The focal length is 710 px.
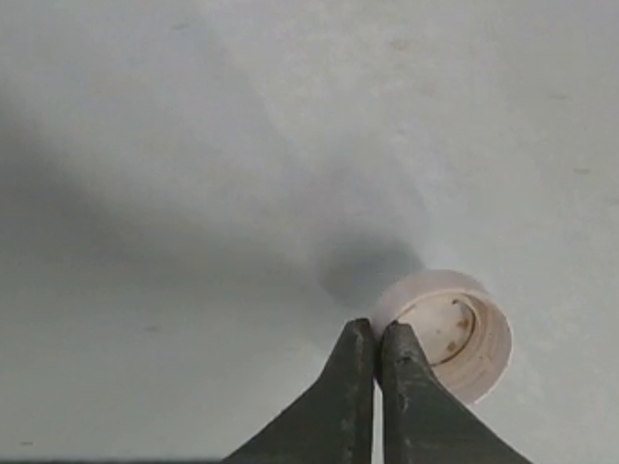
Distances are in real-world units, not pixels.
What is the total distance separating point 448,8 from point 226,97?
4.9 cm

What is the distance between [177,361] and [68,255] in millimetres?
32

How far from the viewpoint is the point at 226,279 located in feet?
0.50

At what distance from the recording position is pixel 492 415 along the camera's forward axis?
0.19 meters

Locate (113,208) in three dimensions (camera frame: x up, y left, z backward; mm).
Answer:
(4, 37, -140)

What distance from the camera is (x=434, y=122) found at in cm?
15.2

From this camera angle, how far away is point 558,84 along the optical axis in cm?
15.7

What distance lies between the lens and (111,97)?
0.437 feet

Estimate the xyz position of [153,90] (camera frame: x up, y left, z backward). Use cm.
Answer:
(2.6, 2.8, -13.5)

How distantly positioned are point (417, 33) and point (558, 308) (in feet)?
0.27

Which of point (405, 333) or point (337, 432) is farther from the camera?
point (405, 333)

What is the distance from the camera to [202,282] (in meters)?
0.15

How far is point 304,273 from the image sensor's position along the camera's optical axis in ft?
0.51

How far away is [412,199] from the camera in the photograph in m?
0.16

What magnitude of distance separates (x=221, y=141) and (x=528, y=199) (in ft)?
0.24

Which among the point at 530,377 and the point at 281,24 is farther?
the point at 530,377

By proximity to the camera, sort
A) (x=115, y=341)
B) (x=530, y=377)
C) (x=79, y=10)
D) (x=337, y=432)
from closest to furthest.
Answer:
1. (x=337, y=432)
2. (x=79, y=10)
3. (x=115, y=341)
4. (x=530, y=377)

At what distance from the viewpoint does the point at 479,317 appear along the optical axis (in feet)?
0.50

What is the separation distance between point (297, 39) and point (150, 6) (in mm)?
27

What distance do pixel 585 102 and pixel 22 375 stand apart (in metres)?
0.14

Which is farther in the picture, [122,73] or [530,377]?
[530,377]

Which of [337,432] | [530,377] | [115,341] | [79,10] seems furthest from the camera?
[530,377]

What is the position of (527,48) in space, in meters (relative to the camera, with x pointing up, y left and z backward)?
(0.040, -0.048, -0.152)
